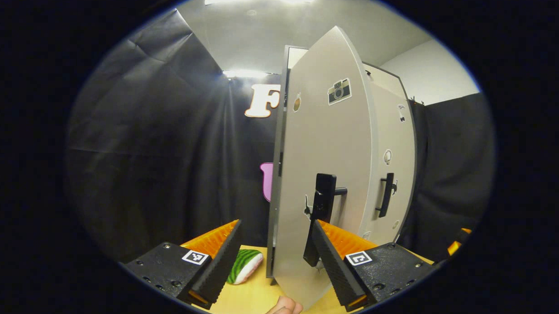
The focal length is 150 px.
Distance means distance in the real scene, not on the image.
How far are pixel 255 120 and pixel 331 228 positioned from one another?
0.88 m

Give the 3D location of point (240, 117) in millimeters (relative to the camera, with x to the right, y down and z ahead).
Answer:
(-264, -298, 911)

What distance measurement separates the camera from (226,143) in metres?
0.90

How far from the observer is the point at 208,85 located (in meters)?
0.67

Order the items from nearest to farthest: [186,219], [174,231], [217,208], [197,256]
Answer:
[197,256] → [174,231] → [186,219] → [217,208]

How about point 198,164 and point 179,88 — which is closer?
point 179,88

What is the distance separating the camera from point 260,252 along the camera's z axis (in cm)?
56.3

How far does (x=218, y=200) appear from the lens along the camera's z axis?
87.4cm

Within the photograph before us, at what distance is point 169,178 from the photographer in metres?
0.46

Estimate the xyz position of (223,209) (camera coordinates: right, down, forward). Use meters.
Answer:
(-0.378, 0.402, 0.870)

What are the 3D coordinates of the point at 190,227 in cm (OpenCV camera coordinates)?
(-47.2, 42.4, 57.5)

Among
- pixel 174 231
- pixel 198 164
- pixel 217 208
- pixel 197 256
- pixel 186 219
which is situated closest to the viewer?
pixel 197 256

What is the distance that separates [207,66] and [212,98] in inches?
9.67

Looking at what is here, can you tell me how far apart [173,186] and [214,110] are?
59.0 cm

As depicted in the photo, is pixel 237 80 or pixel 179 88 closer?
pixel 179 88

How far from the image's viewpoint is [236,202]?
88.1 cm

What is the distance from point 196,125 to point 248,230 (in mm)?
838

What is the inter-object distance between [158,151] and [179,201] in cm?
28.8

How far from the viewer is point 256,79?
0.94 meters

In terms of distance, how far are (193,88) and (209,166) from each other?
522 millimetres

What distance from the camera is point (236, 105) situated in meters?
0.92

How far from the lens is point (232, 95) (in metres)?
0.93

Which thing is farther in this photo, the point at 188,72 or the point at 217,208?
the point at 217,208
